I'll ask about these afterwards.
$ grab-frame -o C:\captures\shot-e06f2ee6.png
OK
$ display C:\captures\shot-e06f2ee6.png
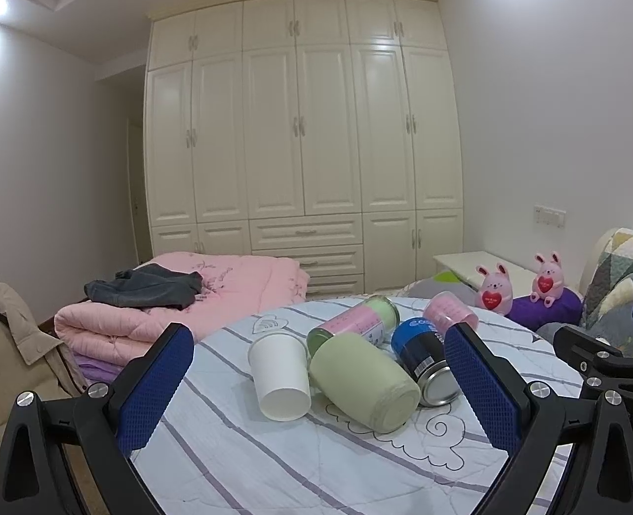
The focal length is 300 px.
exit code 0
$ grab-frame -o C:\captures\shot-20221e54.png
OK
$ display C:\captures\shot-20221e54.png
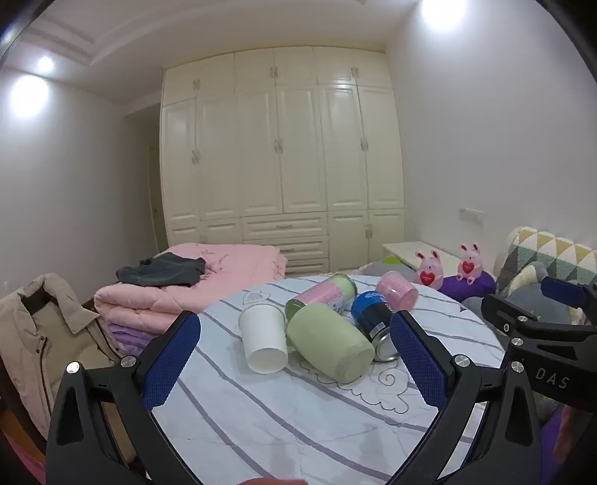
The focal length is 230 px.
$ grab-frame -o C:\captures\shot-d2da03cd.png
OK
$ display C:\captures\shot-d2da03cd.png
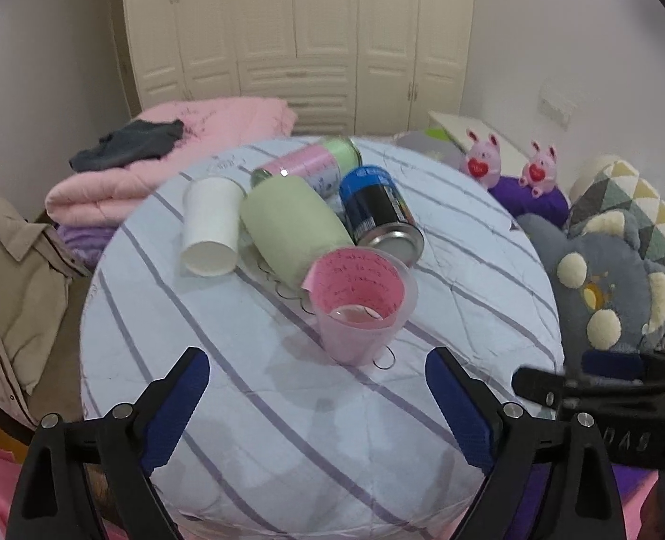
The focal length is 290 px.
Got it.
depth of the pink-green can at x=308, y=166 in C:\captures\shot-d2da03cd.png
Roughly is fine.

about 0.3 m

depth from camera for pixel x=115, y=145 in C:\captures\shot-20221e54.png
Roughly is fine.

about 2.2 m

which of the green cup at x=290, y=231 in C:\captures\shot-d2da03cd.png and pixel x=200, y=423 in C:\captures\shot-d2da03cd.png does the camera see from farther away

the green cup at x=290, y=231 in C:\captures\shot-d2da03cd.png

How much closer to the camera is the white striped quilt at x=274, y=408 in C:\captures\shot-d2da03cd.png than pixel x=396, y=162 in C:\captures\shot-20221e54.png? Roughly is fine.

1.8 m

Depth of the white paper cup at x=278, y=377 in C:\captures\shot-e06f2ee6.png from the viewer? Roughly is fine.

about 0.3 m

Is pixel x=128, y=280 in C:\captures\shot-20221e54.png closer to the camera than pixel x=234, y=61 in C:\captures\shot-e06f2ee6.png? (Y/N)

Y

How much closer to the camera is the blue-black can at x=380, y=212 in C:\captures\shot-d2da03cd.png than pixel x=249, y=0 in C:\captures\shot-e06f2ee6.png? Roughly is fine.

1.4 m

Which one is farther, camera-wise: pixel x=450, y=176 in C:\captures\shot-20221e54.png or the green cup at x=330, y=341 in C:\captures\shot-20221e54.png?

pixel x=450, y=176 in C:\captures\shot-20221e54.png

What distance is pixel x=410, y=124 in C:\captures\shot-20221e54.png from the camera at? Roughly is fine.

about 1.6 m

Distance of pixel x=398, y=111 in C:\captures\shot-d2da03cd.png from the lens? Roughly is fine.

about 1.8 m

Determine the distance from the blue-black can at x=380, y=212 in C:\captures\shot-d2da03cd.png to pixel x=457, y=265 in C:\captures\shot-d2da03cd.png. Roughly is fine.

about 0.1 m

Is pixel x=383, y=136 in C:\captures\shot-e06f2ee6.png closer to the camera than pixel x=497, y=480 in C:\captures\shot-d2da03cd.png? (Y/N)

N

